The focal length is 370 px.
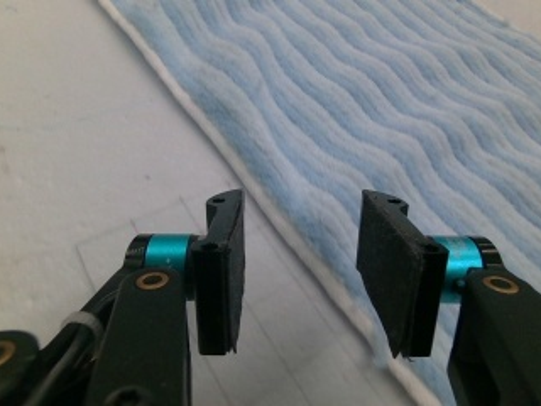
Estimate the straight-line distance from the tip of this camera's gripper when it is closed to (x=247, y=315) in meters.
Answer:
0.04

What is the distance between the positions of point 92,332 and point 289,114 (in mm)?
138

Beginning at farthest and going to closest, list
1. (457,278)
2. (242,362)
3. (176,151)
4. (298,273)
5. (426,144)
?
(426,144) > (176,151) > (298,273) > (242,362) > (457,278)

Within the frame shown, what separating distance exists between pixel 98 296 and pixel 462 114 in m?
0.21

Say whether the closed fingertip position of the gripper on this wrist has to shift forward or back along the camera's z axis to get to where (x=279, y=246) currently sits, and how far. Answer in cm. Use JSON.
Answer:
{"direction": "forward", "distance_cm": 2.3}

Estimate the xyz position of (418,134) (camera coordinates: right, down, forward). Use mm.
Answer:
(75, -35, 186)

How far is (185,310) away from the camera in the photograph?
0.205 ft

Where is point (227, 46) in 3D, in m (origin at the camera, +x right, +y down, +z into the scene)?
(-0.024, -0.086, 0.201)

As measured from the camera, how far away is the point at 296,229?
0.14m

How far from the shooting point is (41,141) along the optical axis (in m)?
0.14

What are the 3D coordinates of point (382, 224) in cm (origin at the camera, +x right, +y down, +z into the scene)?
(2.7, 0.5, 8.9)

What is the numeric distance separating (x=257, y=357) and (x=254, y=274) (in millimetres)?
27

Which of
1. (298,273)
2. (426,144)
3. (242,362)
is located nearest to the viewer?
(242,362)

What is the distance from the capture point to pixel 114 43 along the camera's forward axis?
0.19 metres

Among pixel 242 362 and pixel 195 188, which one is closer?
pixel 242 362

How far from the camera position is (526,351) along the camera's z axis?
5.4 cm

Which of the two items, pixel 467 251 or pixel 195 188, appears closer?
pixel 467 251

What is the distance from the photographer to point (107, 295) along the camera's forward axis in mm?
71

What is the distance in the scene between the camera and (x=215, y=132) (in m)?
0.16

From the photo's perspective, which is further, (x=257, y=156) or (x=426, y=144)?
(x=426, y=144)

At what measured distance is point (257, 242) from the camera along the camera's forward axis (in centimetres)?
13.5

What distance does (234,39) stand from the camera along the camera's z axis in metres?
0.21

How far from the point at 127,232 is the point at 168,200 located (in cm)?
1.9

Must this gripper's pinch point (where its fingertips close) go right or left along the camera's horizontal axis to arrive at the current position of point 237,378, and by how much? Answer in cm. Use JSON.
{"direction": "left", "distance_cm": 1.9}

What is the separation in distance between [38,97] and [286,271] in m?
0.13

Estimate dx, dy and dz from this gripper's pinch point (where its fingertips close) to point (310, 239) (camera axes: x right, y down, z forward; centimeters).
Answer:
(0.6, 0.7, 2.5)
